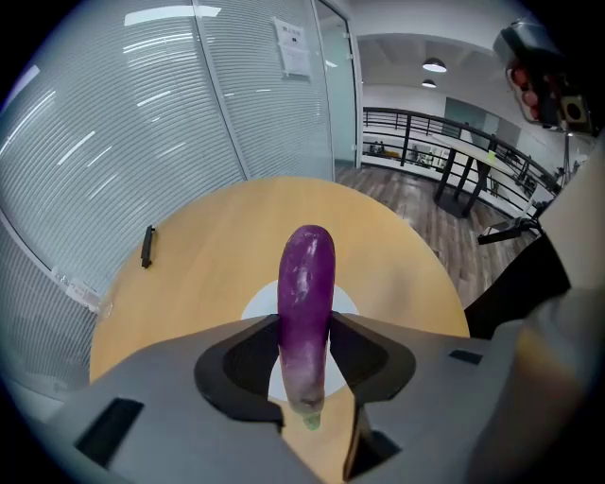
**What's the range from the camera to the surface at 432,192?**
Approximately 142cm.

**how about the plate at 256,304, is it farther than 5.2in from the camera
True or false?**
True.

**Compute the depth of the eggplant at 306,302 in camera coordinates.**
Approximately 9cm.

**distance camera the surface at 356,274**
Approximately 20cm.

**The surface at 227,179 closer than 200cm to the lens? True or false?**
True.

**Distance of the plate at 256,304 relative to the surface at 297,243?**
Approximately 14cm.

